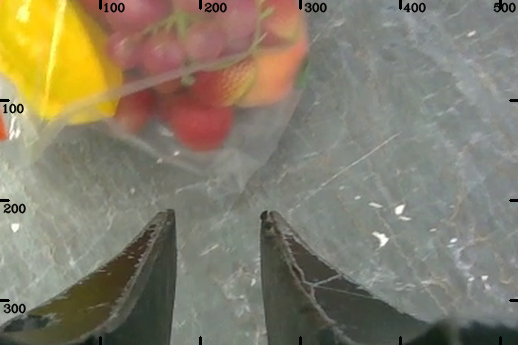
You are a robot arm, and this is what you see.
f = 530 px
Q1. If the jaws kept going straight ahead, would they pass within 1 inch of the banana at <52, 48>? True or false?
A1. false

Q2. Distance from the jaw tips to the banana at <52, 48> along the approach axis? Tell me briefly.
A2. Looking down the gripper's axis, the fingertips are behind the banana at <52, 48> by 4.0 inches.

